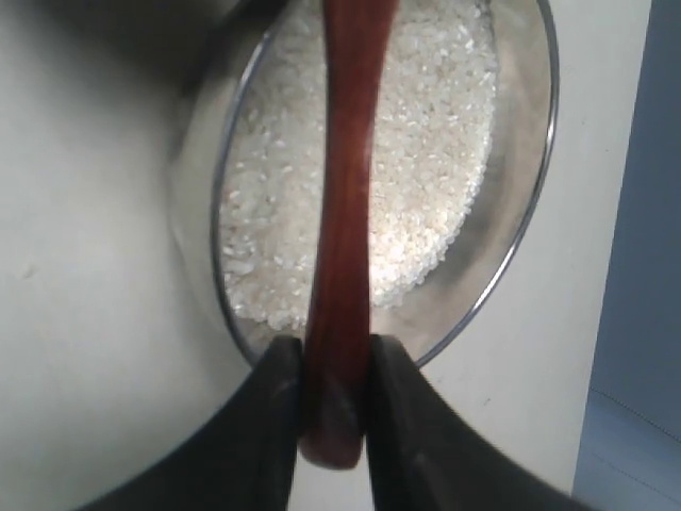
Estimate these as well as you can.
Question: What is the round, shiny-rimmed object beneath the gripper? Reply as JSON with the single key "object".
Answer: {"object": "bowl"}

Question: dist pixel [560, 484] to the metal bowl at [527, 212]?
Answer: 522 mm.

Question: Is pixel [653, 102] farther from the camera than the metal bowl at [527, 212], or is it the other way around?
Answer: Pixel [653, 102].

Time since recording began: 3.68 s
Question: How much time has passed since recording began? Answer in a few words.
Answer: 3.68 seconds

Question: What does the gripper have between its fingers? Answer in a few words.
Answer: A reddish-brown wooden utensil handle

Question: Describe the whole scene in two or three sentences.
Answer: A gripper with two dark fingers holds a glossy reddish-brown handle over a shiny-rimmed bowl of white, rice-like grains. The bowl sits on a pale surface, and a blue-grey area is visible along the right side.

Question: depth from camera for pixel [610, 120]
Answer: 367 mm.

